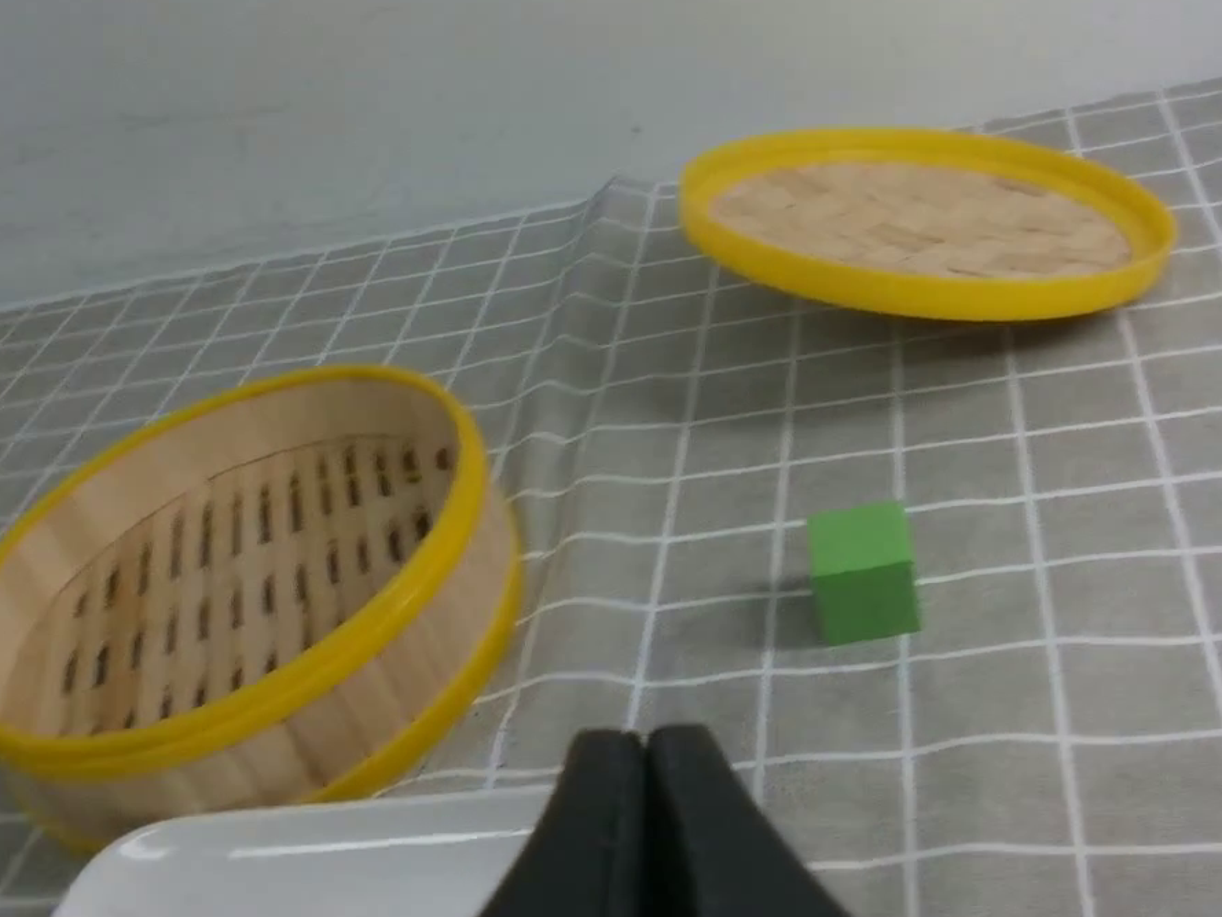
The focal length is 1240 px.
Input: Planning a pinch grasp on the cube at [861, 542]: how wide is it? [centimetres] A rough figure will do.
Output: 4 centimetres
